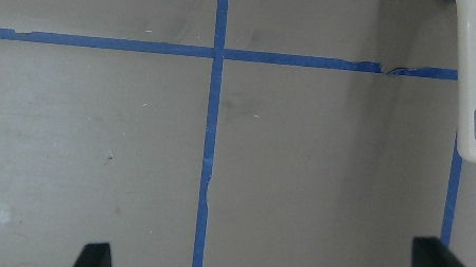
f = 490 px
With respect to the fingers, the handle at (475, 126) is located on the right.
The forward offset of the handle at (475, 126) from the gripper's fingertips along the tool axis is 22.0 centimeters.
